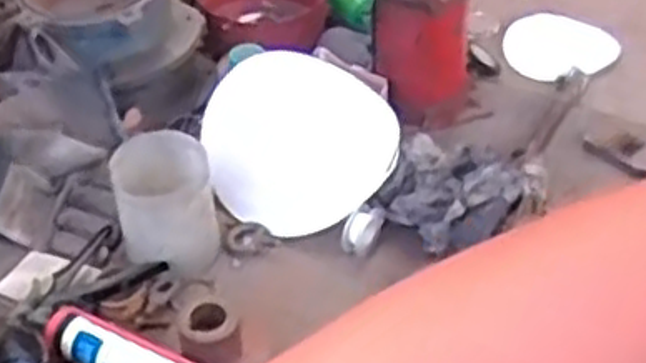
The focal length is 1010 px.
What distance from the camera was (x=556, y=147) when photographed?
4.565ft

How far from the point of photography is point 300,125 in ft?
4.406

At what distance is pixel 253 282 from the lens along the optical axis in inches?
48.60

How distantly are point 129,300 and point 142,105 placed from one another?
1.060 ft

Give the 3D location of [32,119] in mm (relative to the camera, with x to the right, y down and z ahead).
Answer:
(-364, -78, 1255)

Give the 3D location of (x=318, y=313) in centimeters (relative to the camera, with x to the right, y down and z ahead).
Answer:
(-0.5, 15.9, 122.2)

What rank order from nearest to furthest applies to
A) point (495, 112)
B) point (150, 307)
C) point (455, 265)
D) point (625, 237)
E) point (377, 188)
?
point (625, 237) < point (455, 265) < point (150, 307) < point (377, 188) < point (495, 112)

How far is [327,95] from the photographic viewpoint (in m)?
1.337

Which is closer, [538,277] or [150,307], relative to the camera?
[538,277]

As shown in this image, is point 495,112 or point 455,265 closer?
point 455,265

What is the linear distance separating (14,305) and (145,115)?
0.336m

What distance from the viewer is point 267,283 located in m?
1.233

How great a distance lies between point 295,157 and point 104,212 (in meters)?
0.262

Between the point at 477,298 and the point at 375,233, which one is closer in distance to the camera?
the point at 477,298

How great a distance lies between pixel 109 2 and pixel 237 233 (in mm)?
413

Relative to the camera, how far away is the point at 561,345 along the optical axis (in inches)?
11.77

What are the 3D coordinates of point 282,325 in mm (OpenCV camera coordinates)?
(-49, 173, 1222)

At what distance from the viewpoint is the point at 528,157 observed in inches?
51.37

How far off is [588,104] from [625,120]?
0.194 feet

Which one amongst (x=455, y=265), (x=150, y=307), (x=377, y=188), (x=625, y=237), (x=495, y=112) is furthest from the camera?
(x=495, y=112)

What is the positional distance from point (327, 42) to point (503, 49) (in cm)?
28.4

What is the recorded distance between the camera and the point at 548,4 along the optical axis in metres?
1.831

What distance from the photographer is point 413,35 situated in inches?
54.05
